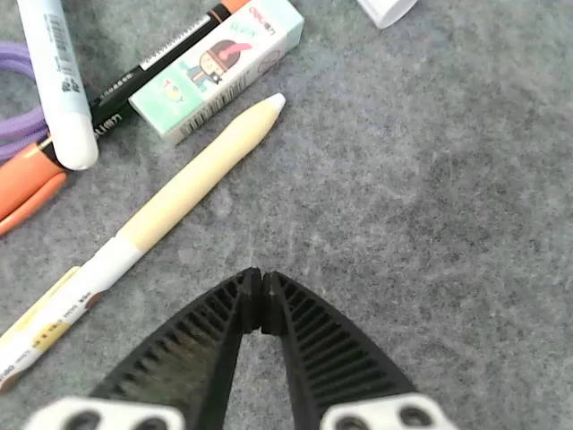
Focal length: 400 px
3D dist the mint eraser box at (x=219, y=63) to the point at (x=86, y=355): 0.103 m
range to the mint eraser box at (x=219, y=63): 0.128 m
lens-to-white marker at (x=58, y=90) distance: 0.120 m
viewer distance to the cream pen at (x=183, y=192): 0.129 m
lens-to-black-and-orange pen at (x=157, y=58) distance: 0.132 m
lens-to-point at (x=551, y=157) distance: 0.146 m
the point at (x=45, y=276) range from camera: 0.132 m
